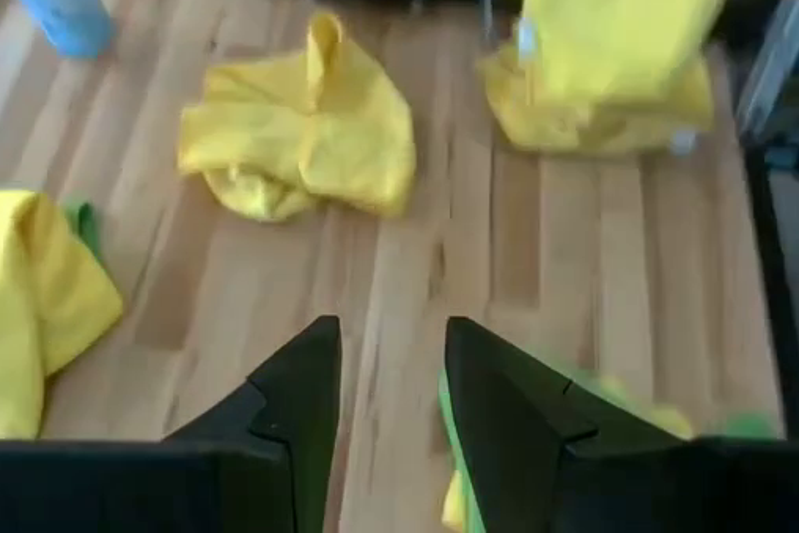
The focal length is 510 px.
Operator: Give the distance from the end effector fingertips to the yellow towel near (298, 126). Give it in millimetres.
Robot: 345 millimetres.
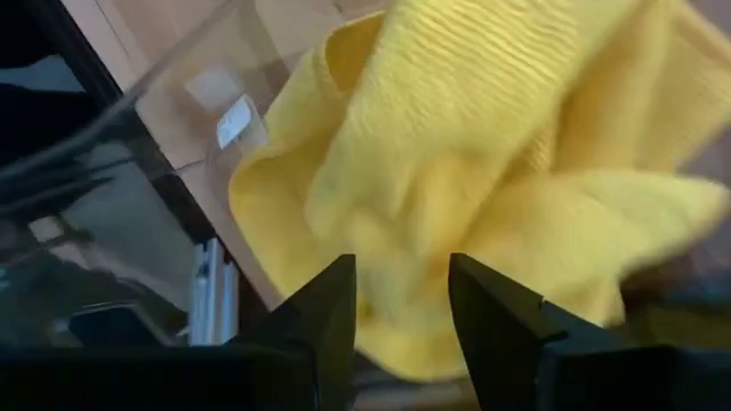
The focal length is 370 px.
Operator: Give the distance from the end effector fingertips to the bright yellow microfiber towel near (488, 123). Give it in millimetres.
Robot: 47 millimetres.
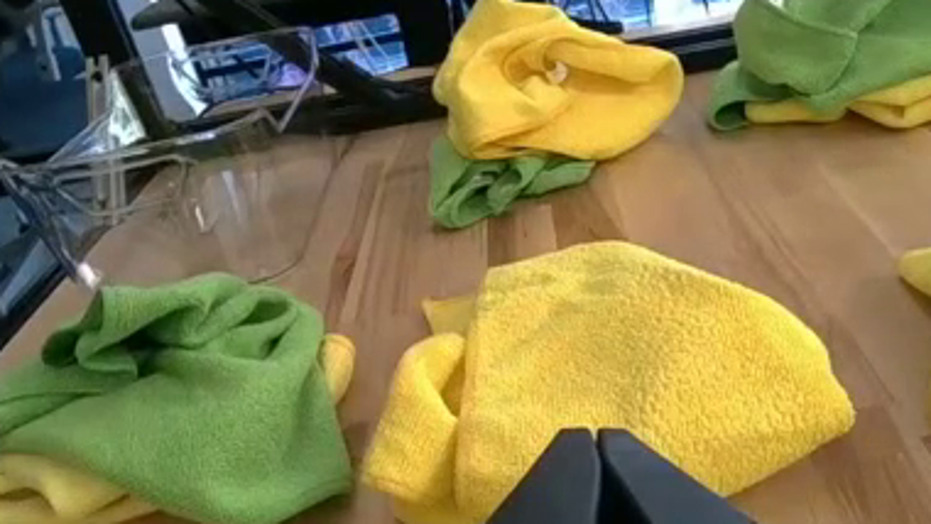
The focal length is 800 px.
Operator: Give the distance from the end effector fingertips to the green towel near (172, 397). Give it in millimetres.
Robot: 283 millimetres.
